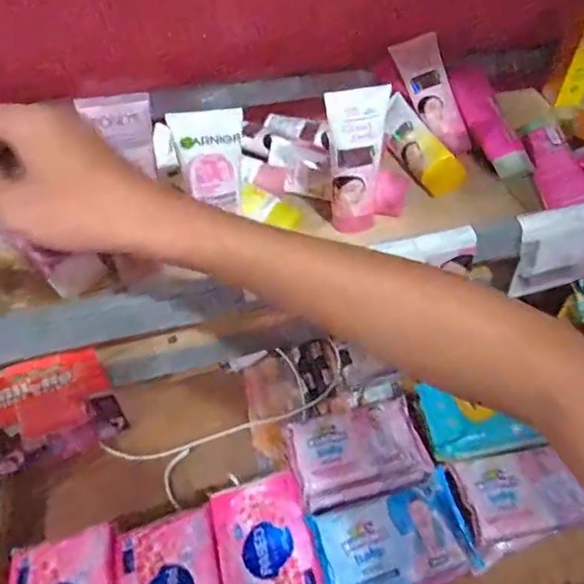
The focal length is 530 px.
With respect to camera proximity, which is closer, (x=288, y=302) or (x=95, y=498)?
(x=288, y=302)

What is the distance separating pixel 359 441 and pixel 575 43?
0.576m

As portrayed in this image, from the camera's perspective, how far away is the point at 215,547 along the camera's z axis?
0.679 metres

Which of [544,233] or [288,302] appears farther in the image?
[544,233]

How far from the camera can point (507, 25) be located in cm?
65.9

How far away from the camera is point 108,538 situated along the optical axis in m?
0.685

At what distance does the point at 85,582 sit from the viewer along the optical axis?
2.147 feet

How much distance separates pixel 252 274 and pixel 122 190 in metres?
0.084

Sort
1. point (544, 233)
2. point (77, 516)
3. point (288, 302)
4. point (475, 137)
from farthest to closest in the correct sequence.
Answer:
1. point (77, 516)
2. point (475, 137)
3. point (544, 233)
4. point (288, 302)

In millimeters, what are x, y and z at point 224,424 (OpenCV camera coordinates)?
(-104, 202, 907)

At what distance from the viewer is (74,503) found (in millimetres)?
817

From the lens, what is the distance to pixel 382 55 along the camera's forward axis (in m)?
0.618

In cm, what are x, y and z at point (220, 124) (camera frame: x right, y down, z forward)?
(-5.8, -13.9, 41.9)

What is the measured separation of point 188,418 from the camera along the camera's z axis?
35.42 inches

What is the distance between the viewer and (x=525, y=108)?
0.720 metres

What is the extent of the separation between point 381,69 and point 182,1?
261 millimetres

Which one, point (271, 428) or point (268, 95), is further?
point (271, 428)

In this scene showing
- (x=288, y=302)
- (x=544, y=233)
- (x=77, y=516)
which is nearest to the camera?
(x=288, y=302)

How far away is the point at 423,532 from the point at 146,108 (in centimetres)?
55.5

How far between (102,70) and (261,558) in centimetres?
61.5

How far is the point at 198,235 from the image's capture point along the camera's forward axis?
29.5 centimetres

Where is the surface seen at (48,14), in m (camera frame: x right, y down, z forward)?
(-0.281, -0.323, 0.588)

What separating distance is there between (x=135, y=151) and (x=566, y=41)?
0.533 m
